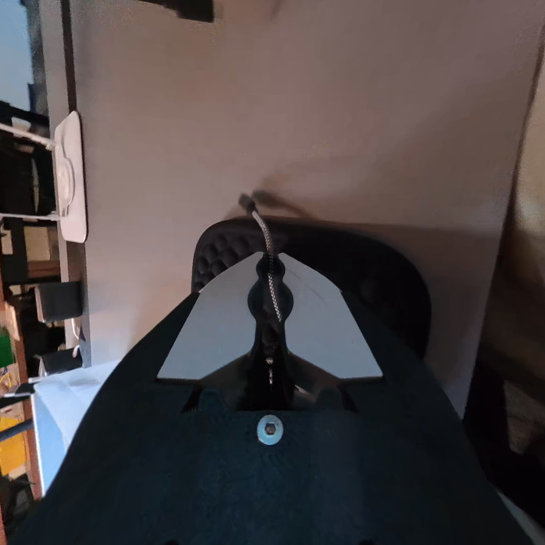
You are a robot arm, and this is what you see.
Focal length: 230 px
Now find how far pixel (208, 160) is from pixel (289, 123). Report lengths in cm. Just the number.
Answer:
8.7
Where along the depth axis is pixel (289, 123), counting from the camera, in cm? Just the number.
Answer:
15.6
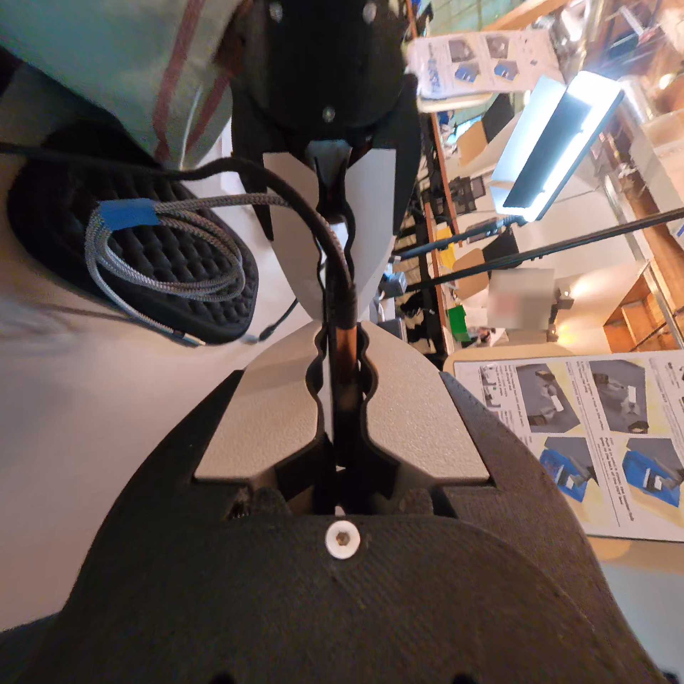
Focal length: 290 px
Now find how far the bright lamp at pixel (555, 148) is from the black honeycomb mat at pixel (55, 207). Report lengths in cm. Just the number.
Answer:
86.2
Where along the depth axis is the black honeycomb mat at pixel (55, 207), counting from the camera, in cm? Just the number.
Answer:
17.3
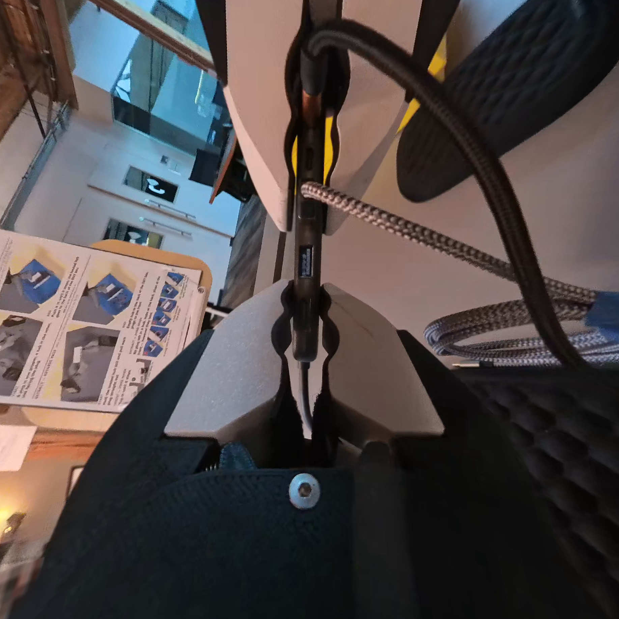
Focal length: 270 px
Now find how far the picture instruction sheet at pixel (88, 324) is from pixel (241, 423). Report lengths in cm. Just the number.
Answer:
55.8
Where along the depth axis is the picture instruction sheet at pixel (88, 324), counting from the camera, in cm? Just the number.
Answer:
47.9
